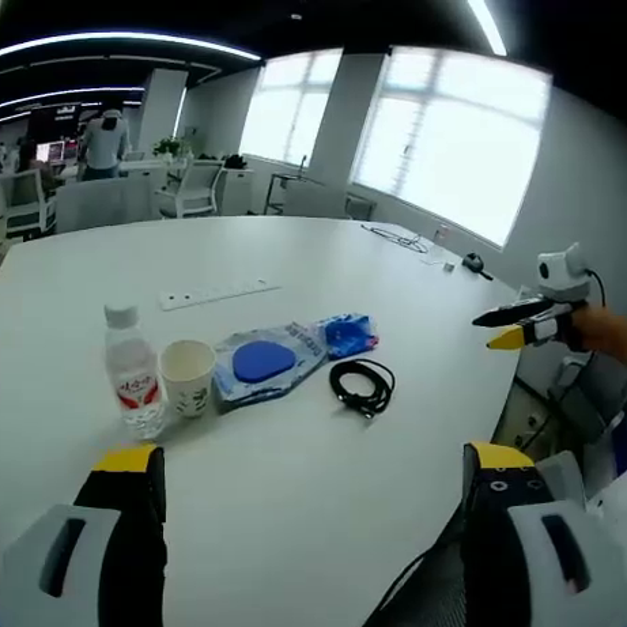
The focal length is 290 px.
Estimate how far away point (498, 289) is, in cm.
140.3
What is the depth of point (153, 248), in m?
0.709
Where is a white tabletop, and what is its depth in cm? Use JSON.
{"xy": [279, 517], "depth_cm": 25.1}
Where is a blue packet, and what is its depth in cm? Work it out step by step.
Position in the image: (350, 335)
Endpoints: (343, 316), (355, 354)
Apparent size = √((355 − 343)² + (354 − 316)²) = 40 px
Actual size ≈ 8.1 cm
Distance = focal length × actual size ÷ apparent size = 290 × 8.1 ÷ 40 = 58.7 cm
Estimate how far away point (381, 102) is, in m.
2.284
